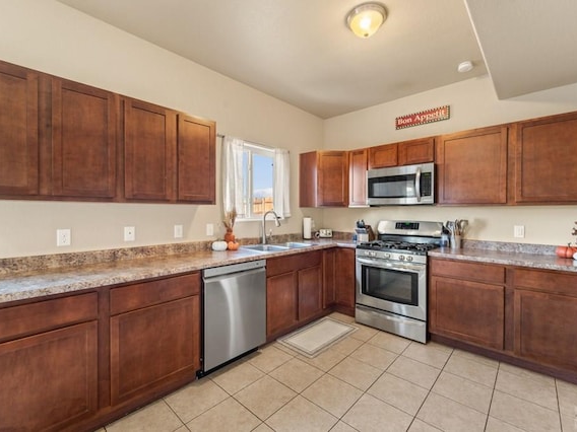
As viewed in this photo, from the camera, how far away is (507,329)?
2.44 m

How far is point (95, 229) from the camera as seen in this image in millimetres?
2213

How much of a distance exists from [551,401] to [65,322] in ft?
10.7

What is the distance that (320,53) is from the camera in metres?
2.67

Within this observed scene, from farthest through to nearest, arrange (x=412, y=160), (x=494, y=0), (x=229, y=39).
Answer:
(x=412, y=160), (x=229, y=39), (x=494, y=0)

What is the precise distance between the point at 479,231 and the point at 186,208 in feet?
10.6

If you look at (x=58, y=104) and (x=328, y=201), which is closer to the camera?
(x=58, y=104)

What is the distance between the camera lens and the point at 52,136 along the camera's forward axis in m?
1.75

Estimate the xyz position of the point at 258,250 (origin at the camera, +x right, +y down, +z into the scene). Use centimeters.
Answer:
(-32, 38, 298)

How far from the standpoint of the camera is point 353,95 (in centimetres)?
366

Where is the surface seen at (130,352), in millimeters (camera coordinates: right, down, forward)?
(-1039, 901, 1829)

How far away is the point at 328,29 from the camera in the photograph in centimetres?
232

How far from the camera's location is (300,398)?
2029 mm

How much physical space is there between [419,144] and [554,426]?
104 inches

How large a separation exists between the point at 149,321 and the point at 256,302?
0.95 metres

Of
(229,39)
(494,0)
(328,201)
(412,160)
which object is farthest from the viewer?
(328,201)

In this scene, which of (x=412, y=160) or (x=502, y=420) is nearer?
(x=502, y=420)

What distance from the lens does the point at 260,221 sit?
11.7ft

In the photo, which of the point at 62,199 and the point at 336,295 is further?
the point at 336,295

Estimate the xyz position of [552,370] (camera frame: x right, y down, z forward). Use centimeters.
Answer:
(217, 127, 226)

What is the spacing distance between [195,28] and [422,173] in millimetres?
2705

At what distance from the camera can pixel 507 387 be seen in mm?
2134

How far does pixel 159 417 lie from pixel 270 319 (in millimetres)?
1202
